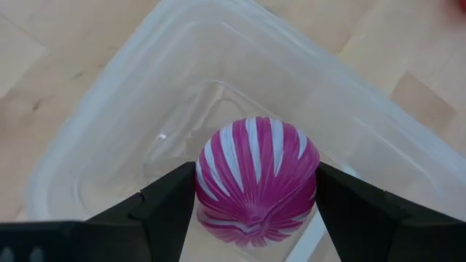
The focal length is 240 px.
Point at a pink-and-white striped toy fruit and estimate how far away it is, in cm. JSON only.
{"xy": [258, 160], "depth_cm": 8.9}
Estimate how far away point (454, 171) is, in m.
0.165
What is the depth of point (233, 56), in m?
0.149
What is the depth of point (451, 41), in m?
0.170
